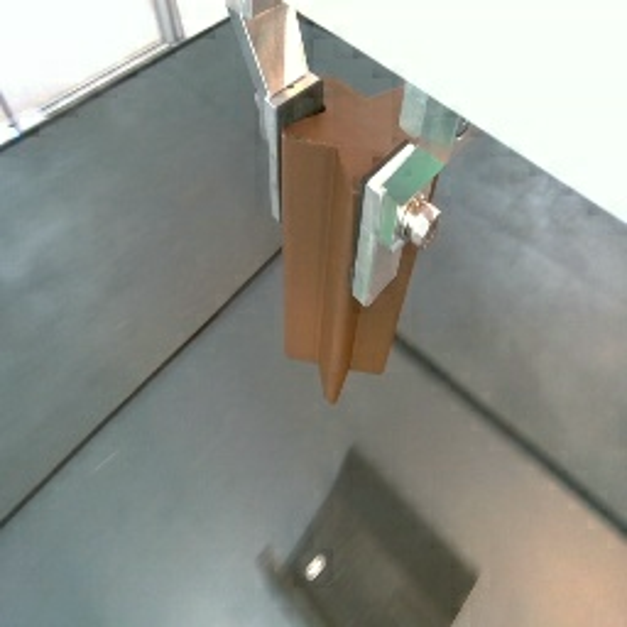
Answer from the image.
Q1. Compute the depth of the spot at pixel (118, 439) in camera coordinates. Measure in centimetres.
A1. 38.6 centimetres.

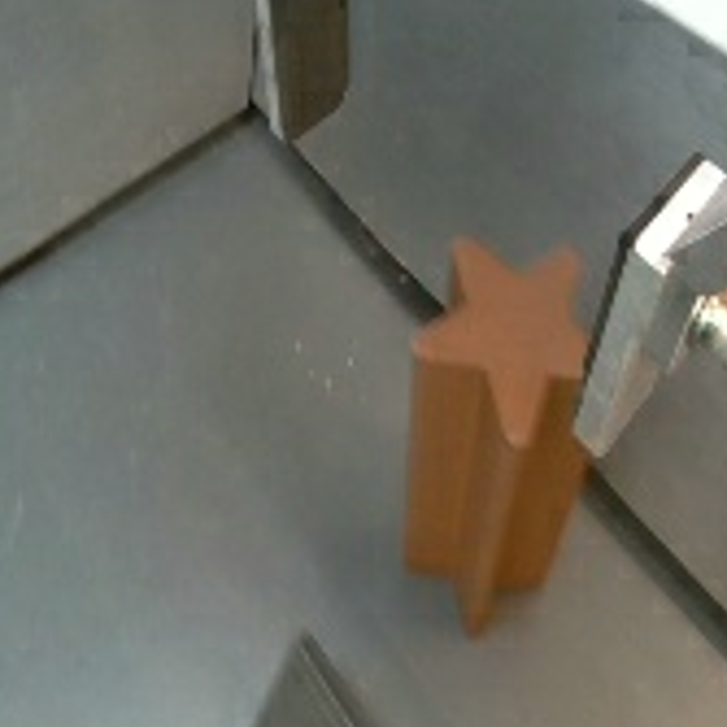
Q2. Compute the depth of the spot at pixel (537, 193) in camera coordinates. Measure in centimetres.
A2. 27.9 centimetres.

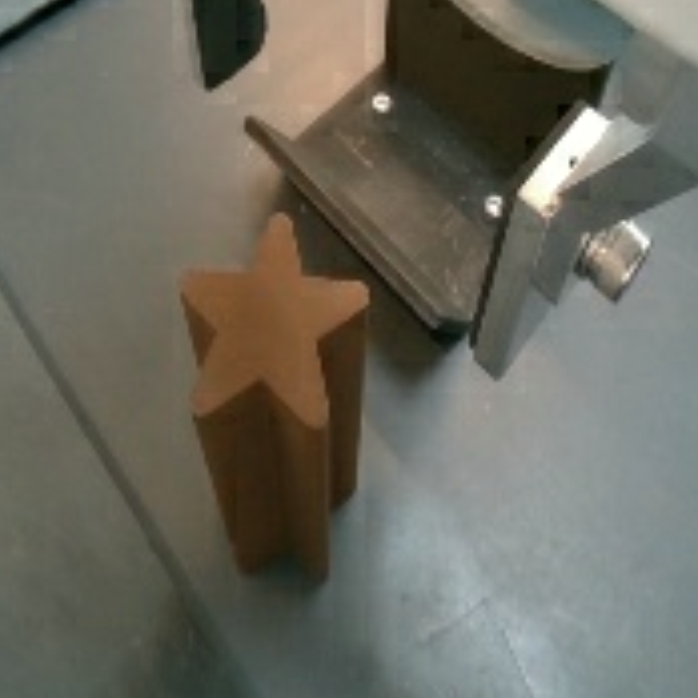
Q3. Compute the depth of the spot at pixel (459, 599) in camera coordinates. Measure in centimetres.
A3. 24.1 centimetres.

